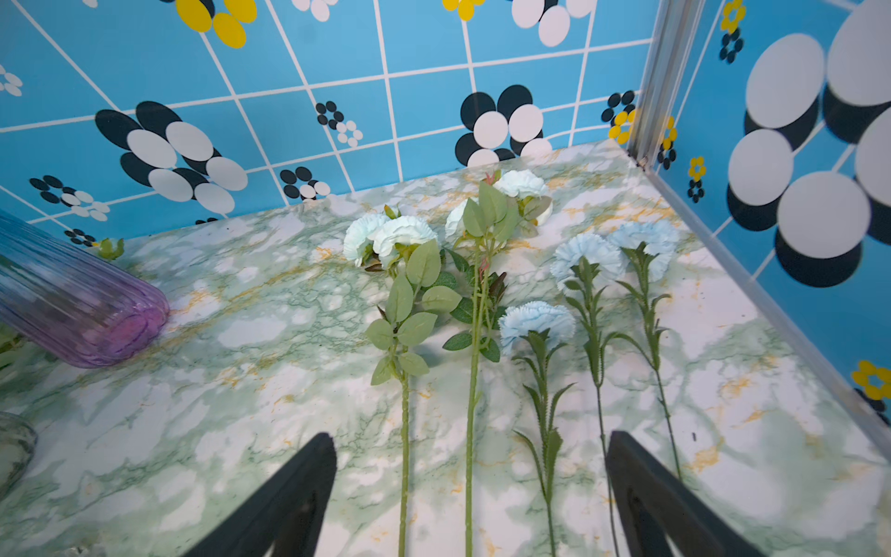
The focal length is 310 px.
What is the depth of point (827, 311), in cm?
30.8
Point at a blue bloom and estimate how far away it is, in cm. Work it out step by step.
Pixel: (536, 316)
Edge pixels: (500, 332), (574, 319)
Size in the image = √((574 - 500)² + (332 - 319)²) = 75 px
True size ≈ 6.8 cm
Distance = focal length · true size / size in the image = 310 · 6.8 / 75 = 28.1 cm
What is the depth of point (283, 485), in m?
0.07
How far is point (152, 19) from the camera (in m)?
0.36
